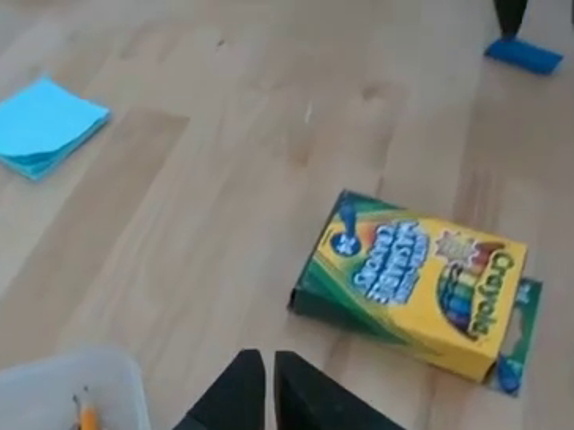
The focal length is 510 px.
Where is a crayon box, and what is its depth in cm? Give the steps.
Location: (418, 285)
Endpoints: (317, 242), (532, 325)
Apparent size = sqrt((532 - 317)^2 + (325 - 242)^2) = 230 px
True size ≈ 11.8 cm
Distance from the camera = focal length * true size / apparent size = 510 * 11.8 / 230 = 26.2 cm
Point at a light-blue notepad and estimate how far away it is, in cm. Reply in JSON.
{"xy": [40, 126], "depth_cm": 36.3}
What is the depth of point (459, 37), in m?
0.397
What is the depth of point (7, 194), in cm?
34.0
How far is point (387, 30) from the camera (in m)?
0.407
